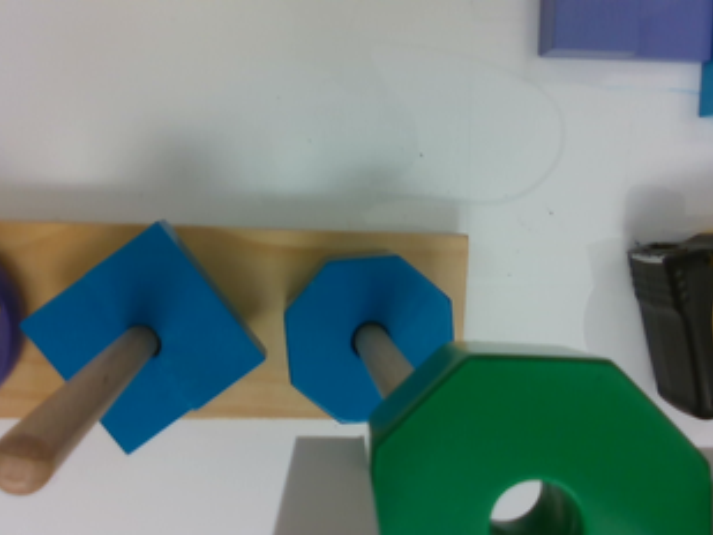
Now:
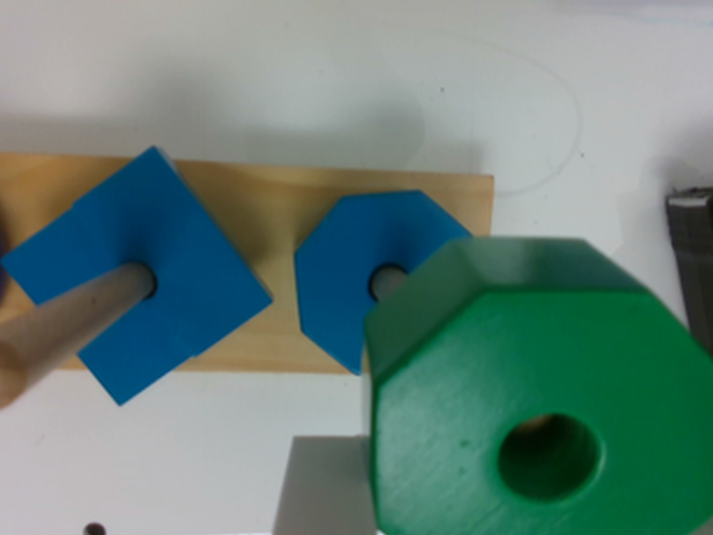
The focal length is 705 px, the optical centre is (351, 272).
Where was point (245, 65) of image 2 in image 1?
[240, 136]
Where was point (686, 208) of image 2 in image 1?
[646, 264]
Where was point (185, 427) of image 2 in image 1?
[187, 468]
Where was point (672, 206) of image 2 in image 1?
[634, 260]
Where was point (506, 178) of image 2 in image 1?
[481, 235]
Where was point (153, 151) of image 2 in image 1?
[157, 226]
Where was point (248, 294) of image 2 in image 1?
[243, 352]
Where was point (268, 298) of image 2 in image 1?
[262, 356]
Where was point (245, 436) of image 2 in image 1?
[243, 476]
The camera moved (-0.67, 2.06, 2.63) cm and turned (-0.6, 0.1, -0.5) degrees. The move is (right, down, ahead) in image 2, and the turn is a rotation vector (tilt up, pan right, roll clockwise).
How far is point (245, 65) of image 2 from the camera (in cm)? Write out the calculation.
Same point in image 1: (240, 136)
Lens distortion: small
Without the rotation = (240, 136) rotated by (0.6, -0.1, 0.5) degrees = (240, 127)
Parallax in y = 127 - 65 = 62 px
Pixels from centre = 127 - 272 = -145 px
Depth = (focal length * move down - pixels from centre * move ahead) / parallax = (705 * 2.06 - (-145) * 2.63) / 62 = (1452.3 - (-381.35)) / 62 = 1833.65 / 62 = 29.6 cm
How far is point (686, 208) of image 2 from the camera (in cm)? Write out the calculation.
Same point in image 1: (646, 264)
Lens distortion: small
Without the rotation = (646, 264) rotated by (0.6, -0.1, 0.5) degrees = (645, 259)
Parallax in y = 259 - 208 = 51 px
Pixels from centre = 259 - 272 = -13 px
Depth = (focal length * move down - pixels from centre * move ahead) / parallax = (705 * 2.06 - (-13) * 2.63) / 51 = (1452.3 - (-34.19)) / 51 = 1486.49 / 51 = 29.1 cm
